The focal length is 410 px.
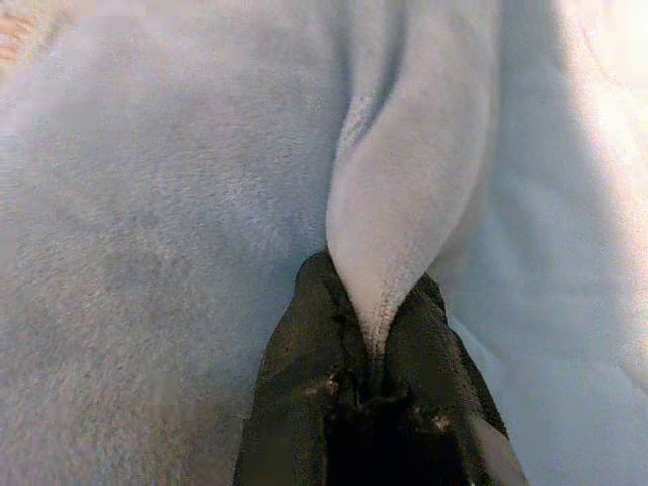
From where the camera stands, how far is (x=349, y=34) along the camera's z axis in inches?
3.99

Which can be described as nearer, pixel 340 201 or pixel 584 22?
pixel 340 201

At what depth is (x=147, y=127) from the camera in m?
0.095

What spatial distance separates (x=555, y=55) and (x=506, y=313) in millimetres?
120

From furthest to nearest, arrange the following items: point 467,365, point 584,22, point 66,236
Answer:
1. point 584,22
2. point 66,236
3. point 467,365

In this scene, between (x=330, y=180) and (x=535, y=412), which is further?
(x=535, y=412)

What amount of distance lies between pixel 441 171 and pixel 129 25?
0.303ft

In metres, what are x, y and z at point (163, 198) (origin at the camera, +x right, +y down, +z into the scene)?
(-0.036, -0.009, 0.090)

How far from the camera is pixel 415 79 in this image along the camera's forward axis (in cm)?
9.1

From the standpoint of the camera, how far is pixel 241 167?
0.094 meters

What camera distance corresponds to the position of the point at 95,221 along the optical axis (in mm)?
86

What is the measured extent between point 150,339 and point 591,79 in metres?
0.203

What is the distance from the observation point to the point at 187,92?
99 mm

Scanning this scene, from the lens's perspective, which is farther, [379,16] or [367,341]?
[379,16]

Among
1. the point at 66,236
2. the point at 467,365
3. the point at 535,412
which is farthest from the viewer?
the point at 535,412

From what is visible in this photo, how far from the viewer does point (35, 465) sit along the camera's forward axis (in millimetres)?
65

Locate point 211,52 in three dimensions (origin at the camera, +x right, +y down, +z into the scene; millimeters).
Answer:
(-29, -48, 103)

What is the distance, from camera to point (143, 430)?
7.1 centimetres

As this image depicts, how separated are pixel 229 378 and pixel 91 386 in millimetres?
24

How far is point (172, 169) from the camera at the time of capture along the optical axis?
0.092 m

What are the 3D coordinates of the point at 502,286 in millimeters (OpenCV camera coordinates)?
(69, 18, 159)

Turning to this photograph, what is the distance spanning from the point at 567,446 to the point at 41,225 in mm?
171
